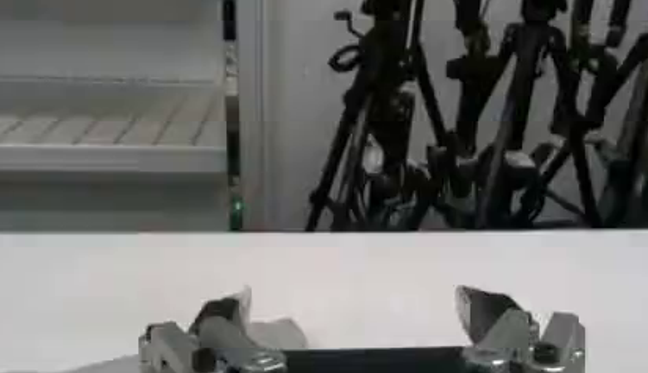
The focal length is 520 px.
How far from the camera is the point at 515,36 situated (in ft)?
2.979

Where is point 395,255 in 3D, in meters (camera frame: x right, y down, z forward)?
(0.058, 0.055, 0.415)

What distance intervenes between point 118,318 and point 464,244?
0.887 feet

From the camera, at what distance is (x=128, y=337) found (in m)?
0.321

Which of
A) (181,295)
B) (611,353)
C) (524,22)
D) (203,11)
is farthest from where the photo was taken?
(203,11)

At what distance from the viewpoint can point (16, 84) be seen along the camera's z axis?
105.4cm

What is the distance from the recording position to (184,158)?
2.526ft

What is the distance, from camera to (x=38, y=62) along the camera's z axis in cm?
108.4

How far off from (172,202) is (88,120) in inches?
12.45

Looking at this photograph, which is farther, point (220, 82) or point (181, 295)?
point (220, 82)

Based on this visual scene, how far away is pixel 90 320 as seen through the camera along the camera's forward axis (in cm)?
33.4

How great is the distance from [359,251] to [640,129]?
79.5 cm

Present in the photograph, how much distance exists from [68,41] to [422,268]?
0.964 m

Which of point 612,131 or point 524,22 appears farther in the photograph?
point 612,131

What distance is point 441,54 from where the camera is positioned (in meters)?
1.243

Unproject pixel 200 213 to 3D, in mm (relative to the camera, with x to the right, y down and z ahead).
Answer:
(-276, 60, 1183)

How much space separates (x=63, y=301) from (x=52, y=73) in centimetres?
89.0

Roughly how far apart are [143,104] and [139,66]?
0.547 ft

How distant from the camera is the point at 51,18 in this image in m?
1.054

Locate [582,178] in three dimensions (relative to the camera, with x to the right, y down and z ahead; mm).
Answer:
(527, -16, 1034)

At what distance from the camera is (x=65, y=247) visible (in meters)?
0.412

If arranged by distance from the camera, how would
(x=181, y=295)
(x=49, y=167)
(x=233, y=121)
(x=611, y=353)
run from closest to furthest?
1. (x=611, y=353)
2. (x=181, y=295)
3. (x=233, y=121)
4. (x=49, y=167)
